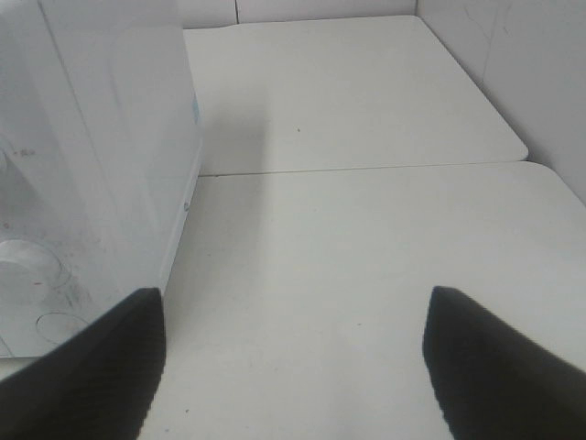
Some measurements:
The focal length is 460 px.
Give the depth of the surface at (508, 418) relative to the camera. Round it.
About 8cm

Which is farther out, the surface at (29, 323) or the surface at (120, 339)?
The surface at (29, 323)

Please determine whether the surface at (35, 110) is closer to the camera than the surface at (316, 258).
Yes

Which is nearer in depth, the surface at (45, 164) or the surface at (348, 27)?
The surface at (45, 164)

How far would I have to move to get from the surface at (316, 258) to the surface at (508, 418) in a straight line? Round it.
About 35cm

